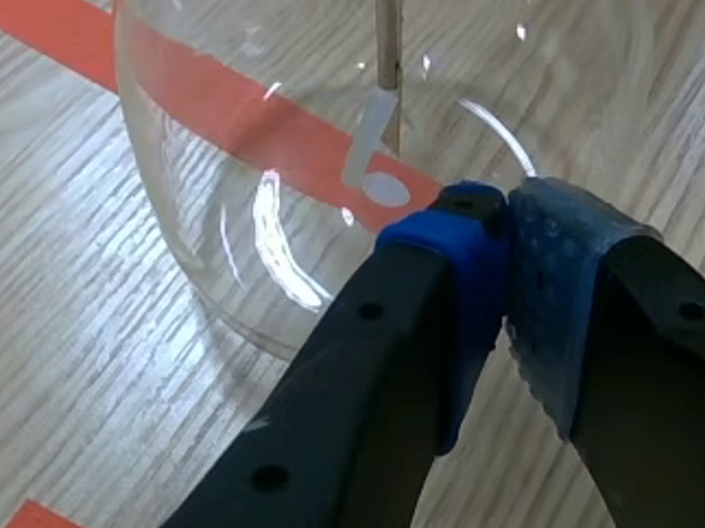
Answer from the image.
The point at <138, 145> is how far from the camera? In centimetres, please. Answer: 20.6 centimetres
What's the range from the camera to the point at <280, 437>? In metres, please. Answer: 0.076 metres
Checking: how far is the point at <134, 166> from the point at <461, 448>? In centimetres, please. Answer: 9.9 centimetres
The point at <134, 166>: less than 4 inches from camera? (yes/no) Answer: No
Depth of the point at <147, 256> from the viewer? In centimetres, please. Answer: 19.3 centimetres
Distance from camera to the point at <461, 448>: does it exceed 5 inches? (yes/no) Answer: Yes
